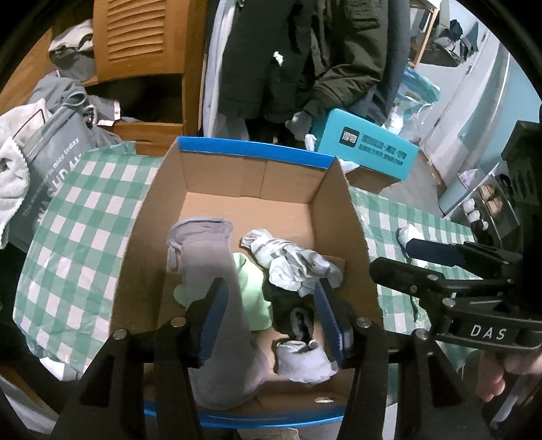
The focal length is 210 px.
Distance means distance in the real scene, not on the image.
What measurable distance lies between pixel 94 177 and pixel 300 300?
1.432 feet

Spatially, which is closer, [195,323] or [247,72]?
[195,323]

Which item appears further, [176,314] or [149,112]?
[149,112]

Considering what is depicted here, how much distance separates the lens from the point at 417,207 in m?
1.067

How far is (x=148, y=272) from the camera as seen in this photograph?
0.648 ft

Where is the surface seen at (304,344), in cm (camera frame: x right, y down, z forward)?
(3.9, 13.2, 20.9)

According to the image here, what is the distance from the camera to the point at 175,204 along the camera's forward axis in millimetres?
280

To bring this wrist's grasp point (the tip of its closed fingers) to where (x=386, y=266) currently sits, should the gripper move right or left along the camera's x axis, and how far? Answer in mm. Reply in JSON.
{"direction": "right", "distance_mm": 75}

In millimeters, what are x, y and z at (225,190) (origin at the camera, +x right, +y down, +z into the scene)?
(-71, -62, 327)

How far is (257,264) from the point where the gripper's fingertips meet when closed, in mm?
151

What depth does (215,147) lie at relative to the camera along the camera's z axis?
0.844 ft

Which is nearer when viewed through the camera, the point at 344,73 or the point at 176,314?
the point at 176,314

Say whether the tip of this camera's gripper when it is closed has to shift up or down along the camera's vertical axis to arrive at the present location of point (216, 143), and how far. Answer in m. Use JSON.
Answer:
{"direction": "up", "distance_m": 0.147}

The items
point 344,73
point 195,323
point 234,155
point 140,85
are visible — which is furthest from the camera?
point 140,85

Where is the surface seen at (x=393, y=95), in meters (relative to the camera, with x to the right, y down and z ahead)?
(0.342, -0.369, 0.411)

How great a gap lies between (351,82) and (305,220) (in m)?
0.389

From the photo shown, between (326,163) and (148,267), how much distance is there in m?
0.265

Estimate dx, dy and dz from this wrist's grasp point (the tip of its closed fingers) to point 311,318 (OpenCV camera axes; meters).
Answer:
(0.048, 0.068, 0.087)

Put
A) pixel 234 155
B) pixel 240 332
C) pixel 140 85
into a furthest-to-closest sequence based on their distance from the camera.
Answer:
pixel 140 85
pixel 234 155
pixel 240 332

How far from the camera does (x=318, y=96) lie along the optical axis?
1.487 feet

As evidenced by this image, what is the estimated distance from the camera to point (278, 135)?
2.838 ft

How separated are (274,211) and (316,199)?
7.2 centimetres

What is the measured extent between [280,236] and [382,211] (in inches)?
9.42

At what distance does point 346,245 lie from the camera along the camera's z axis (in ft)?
0.749

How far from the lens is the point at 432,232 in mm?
411

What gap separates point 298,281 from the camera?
0.227 meters

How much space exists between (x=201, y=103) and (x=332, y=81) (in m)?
0.444
